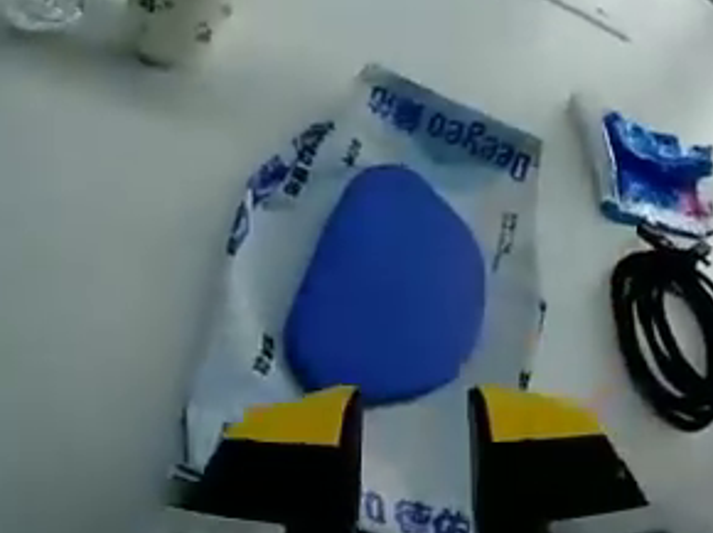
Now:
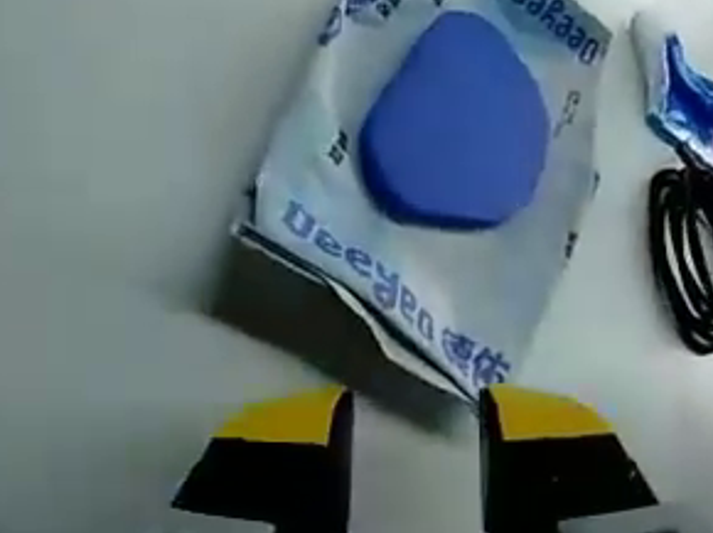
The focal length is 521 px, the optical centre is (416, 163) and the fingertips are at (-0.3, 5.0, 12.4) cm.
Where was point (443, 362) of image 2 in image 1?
out of view
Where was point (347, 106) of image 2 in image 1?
[268, 307]
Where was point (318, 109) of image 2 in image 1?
[237, 324]
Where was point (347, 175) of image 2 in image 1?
[277, 381]
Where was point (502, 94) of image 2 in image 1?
[430, 243]
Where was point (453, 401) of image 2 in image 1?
out of view
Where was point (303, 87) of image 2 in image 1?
[218, 308]
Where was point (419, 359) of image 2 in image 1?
out of view
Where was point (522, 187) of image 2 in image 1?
[463, 340]
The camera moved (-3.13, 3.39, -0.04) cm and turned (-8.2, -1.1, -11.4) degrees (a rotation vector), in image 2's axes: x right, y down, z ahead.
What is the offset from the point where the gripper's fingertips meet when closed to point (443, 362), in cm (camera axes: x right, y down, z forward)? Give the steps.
In image 1: out of view, so can't triangulate
Depth ≈ 14.1 cm
Right of the camera ≈ 0.8 cm
Down from the camera ≈ 5.7 cm
Offset = (right, down, depth) - fingertips = (0.8, 5.7, 14.1) - (-0.3, 5.0, 12.4) = (1.1, 0.7, 1.7) cm
Between the fingers? no
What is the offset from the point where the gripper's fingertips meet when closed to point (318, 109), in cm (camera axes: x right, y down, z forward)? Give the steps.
In image 1: (237, 324)
Lens distortion: too large to triangulate
Depth ≈ 15.9 cm
Right of the camera = (x - centre x) · depth / focal length = (318 - 416) · 15.9 / 521 = -3.0 cm
Down from the camera = (y - centre y) · depth / focal length = (109 - 163) · 15.9 / 521 = -1.6 cm
Offset = (right, down, depth) - fingertips = (-3.0, -1.6, 15.9) - (-0.3, 5.0, 12.4) = (-2.7, -6.6, 3.5) cm
Between the fingers? no
